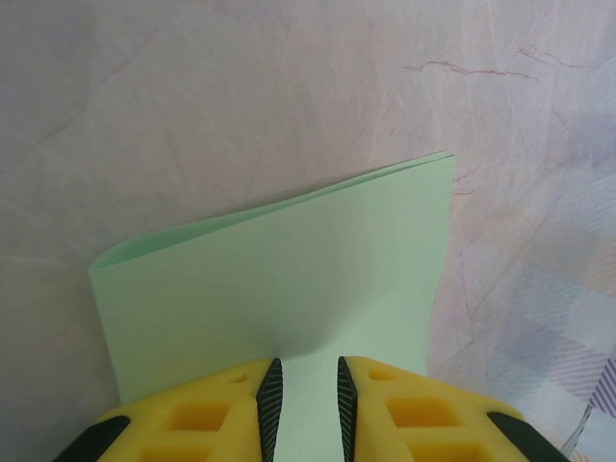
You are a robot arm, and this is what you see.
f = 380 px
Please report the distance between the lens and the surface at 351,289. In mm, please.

It's roughly 101mm from the lens.

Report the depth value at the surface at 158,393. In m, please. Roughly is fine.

0.07m or so.

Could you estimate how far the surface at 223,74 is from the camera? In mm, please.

Depth: 62mm.

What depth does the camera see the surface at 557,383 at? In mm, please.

That's 340mm.

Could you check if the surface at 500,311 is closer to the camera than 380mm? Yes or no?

yes

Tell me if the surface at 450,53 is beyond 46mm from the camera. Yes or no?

yes

